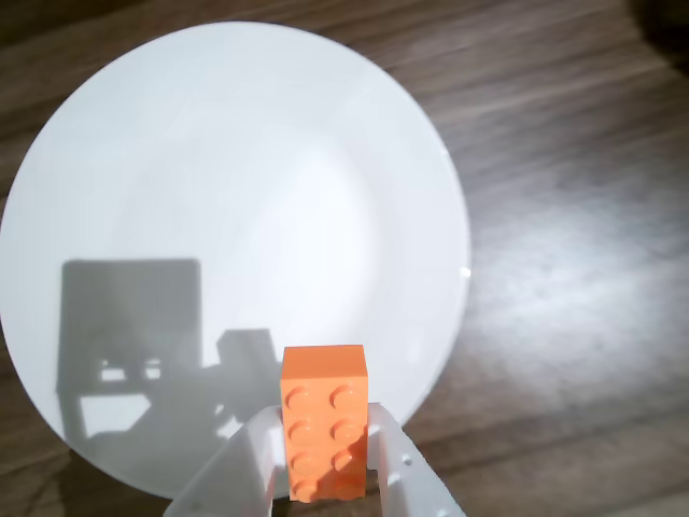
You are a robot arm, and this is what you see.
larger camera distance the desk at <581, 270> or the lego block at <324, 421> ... The desk.
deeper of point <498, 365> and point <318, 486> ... Point <498, 365>.
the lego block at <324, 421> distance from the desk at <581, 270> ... 12.6 cm.
